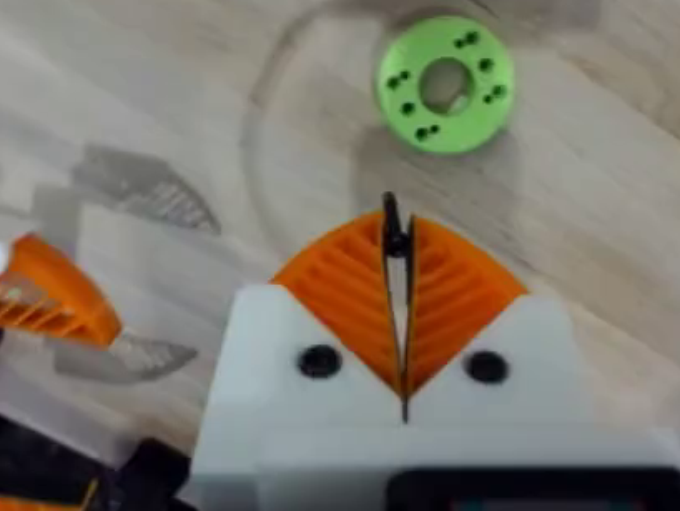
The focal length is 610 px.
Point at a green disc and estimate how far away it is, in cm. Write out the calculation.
Position in the image: (456, 128)
Opposite edges: (376, 84), (512, 84)
Apparent span = 512 − 376 = 136 px
Physical span ≈ 8.8 cm
Distance from the camera = focal length × physical span / apparent span = 610 × 8.8 / 136 = 39.5 cm
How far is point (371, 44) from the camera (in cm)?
40.2
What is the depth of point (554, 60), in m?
0.410
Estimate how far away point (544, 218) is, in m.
0.440
